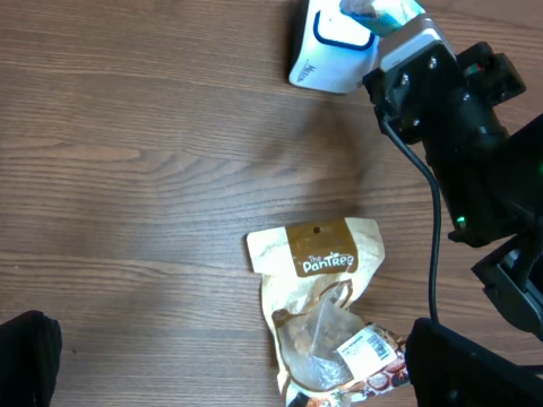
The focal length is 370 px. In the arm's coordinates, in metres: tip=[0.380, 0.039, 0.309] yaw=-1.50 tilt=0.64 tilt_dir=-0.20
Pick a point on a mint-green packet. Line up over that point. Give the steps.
Mint-green packet: pixel (384, 20)
Where the gripper would land: (170, 280)
Gap right in the image ≈ 0.174 m
Gap up in the image ≈ 0.233 m
Image right, in the arm's axes = (cos(yaw), sin(yaw)) = (cos(-1.50), sin(-1.50)) = (0.071, -0.997)
Image up, in the arm's axes = (-sin(yaw), cos(yaw)) = (0.997, 0.071)
Move = gap right × image right + gap up × image up = 0.174 × (0.071, -0.997) + 0.233 × (0.997, 0.071) = (0.245, -0.157) m
New position = tip + move = (0.380, 0.039) + (0.245, -0.157) = (0.625, -0.118) m
Length of the move = √(0.245² + (-0.157)²) = 0.291 m
Lined up to begin with (within 0.02 m)? 0.291 ≥ 0.02, so no
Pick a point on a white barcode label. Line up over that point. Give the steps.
White barcode label: pixel (367, 352)
Where the gripper would land: (170, 280)
Gap right in the image ≈ 0.195 m
Gap up in the image ≈ -0.069 m
Image right, in the arm's axes = (cos(yaw), sin(yaw)) = (cos(-1.50), sin(-1.50)) = (0.071, -0.997)
Image up, in the arm's axes = (-sin(yaw), cos(yaw)) = (0.997, 0.071)
Move = gap right × image right + gap up × image up = 0.195 × (0.071, -0.997) + (-0.069) × (0.997, 0.071) = (-0.055, -0.199) m
New position = tip + move = (0.380, 0.039) + (-0.055, -0.199) = (0.325, -0.160) m
Length of the move = √((-0.055)² + (-0.199)²) = 0.206 m
Lined up to begin with (within 0.02 m)? 0.206 ≥ 0.02, so no
